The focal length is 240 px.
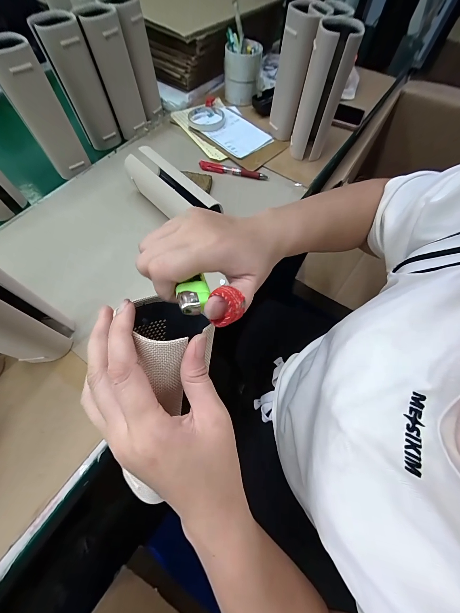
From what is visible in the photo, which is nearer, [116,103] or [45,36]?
[45,36]

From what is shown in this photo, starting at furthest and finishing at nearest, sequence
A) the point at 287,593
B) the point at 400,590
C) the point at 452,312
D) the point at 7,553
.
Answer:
the point at 7,553 → the point at 287,593 → the point at 452,312 → the point at 400,590

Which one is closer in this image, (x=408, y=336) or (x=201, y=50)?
(x=408, y=336)

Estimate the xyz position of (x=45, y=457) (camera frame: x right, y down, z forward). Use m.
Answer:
(-0.205, 0.168, 0.266)

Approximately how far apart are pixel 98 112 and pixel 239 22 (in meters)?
0.34

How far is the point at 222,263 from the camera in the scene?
0.16 metres

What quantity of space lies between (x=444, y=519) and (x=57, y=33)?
68.2 cm

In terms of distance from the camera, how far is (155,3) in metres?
0.63

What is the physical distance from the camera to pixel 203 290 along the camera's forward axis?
16.1 centimetres

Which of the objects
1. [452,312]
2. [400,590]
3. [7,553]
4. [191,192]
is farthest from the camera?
[191,192]

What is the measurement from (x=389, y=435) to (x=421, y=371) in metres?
0.05

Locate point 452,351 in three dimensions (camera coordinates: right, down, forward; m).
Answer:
(0.144, 0.029, 0.154)

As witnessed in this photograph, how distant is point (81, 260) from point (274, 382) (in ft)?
1.22

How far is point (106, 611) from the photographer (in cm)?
29.1

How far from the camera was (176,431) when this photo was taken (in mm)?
137

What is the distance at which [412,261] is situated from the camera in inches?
8.50

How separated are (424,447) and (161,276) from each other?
0.643 ft

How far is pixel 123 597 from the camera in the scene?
0.31 metres

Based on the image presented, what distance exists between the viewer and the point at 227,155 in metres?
0.49

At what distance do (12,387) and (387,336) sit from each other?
1.366 ft

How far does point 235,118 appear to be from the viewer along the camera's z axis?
21.18 inches

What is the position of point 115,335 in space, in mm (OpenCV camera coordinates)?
(-66, 17, 139)

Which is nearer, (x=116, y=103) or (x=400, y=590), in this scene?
(x=400, y=590)
